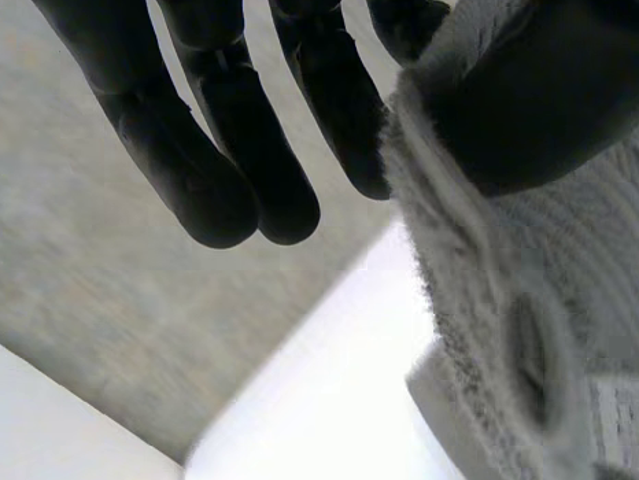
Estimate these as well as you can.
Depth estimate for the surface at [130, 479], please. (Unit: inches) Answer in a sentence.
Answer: The surface at [130, 479] sits about 23.0 inches away.
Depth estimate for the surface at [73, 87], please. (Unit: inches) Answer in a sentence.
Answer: The surface at [73, 87] sits about 24.5 inches away.
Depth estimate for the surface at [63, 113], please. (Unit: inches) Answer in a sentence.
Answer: The surface at [63, 113] sits about 24.5 inches away.
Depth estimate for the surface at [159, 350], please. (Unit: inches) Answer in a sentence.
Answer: The surface at [159, 350] sits about 26.5 inches away.
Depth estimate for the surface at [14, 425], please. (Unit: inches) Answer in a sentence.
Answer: The surface at [14, 425] sits about 21.2 inches away.
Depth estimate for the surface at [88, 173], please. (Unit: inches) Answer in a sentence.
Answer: The surface at [88, 173] sits about 25.0 inches away.
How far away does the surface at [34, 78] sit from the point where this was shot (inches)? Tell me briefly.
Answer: Roughly 24.2 inches from the viewpoint.
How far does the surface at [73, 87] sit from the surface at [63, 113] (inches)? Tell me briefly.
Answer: roughly 1.2 inches
